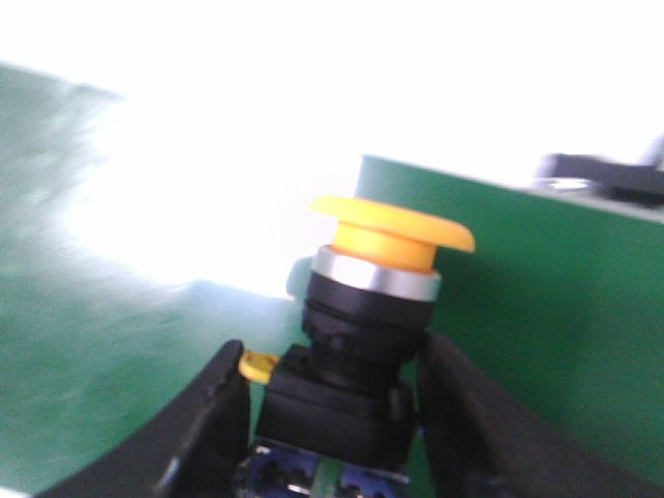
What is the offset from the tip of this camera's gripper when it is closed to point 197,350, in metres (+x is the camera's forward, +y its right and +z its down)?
(0.075, -0.052, 0.010)

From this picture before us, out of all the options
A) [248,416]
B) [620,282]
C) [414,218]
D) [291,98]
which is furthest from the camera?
[291,98]

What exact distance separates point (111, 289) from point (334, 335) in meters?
0.125

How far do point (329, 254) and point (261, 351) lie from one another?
3.89 inches

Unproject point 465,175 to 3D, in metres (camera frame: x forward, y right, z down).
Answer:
(0.195, 0.052, -0.023)

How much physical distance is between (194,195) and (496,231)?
0.378ft

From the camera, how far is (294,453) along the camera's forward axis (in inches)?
3.95

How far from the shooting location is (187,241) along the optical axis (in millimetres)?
195

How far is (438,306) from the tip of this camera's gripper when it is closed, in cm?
8.3

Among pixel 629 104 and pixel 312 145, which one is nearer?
pixel 312 145

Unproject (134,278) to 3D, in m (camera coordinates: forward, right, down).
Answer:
(0.194, -0.074, 0.016)

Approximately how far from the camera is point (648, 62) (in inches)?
9.58

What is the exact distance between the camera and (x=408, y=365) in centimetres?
9.6

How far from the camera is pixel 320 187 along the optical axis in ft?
0.640

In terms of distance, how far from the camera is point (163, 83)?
0.755 ft

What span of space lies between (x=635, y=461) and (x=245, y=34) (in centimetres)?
23.2

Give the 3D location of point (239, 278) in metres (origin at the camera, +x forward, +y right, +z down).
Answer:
(0.194, -0.034, 0.016)

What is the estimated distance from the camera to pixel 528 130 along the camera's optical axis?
236mm

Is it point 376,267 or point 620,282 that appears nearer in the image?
point 376,267

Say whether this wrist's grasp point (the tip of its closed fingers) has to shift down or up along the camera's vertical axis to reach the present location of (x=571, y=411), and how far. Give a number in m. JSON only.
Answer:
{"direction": "down", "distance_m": 0.031}

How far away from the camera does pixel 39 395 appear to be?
19.1 cm

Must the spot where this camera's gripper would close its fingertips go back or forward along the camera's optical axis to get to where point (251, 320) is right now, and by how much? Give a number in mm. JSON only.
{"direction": "forward", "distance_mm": 76}

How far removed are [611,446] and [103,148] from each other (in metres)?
0.219

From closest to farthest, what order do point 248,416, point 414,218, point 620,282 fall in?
1. point 248,416
2. point 414,218
3. point 620,282

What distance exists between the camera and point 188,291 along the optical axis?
19.4cm

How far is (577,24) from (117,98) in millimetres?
208

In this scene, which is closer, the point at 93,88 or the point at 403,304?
the point at 403,304
